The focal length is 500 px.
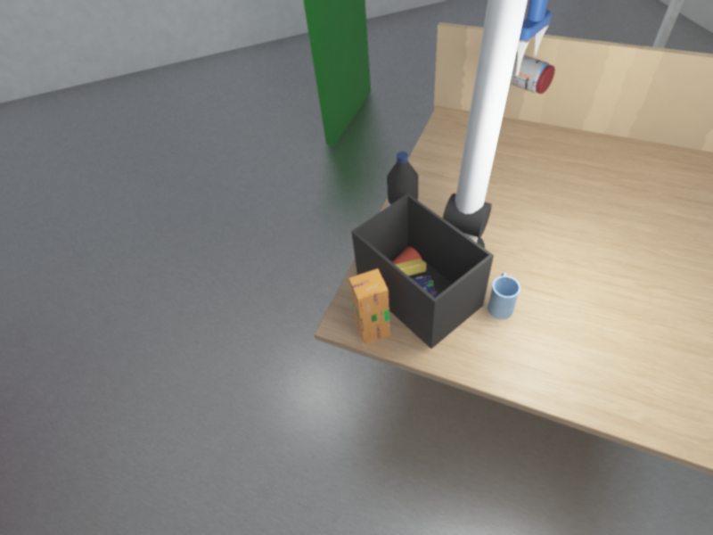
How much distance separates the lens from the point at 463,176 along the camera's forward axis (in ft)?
4.123

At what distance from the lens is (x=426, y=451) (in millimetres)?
1737

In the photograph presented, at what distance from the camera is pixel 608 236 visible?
147.9 cm

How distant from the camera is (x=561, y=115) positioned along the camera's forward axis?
178.1 centimetres

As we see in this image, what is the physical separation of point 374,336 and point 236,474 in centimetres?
83.9

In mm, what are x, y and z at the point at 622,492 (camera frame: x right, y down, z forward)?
(862, 729, 1606)

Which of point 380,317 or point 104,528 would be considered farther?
point 104,528

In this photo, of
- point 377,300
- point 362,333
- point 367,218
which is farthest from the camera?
point 367,218

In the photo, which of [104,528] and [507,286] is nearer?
[507,286]

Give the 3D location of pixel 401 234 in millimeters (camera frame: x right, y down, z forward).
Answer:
(131, -95, 1441)

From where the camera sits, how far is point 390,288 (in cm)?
128.3

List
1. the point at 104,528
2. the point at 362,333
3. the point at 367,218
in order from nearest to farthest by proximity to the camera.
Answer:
the point at 362,333
the point at 104,528
the point at 367,218

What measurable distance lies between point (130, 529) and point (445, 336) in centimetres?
125.8

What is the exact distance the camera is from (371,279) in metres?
1.187

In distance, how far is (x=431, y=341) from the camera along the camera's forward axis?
126.3 cm

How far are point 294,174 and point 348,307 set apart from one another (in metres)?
1.480

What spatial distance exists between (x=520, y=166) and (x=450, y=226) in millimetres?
598

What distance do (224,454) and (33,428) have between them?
2.555 ft

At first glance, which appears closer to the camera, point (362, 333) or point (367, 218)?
point (362, 333)

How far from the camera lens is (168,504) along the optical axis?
169.8 centimetres

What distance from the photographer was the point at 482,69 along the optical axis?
1071 millimetres

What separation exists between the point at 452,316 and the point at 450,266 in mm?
173

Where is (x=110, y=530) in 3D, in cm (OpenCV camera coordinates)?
(-82.3, 88.0, 166.2)
